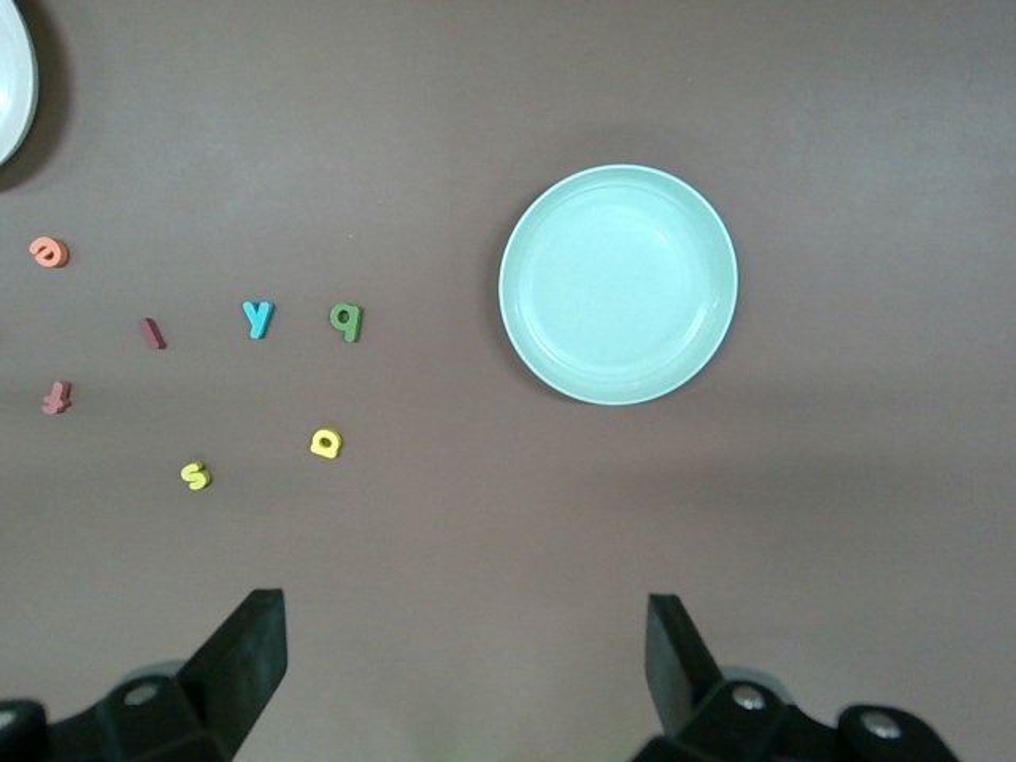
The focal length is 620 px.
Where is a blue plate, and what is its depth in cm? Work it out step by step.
Pixel: (619, 269)
Opposite edges: (618, 165), (618, 404)
Size in the image = 404 - 165 = 239 px
True size ≈ 19.8 cm
Depth = focal length × true size / size in the image = 620 × 19.8 / 239 = 51.4 cm
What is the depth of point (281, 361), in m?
0.555
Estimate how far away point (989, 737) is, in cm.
62.0
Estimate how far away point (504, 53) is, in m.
0.498
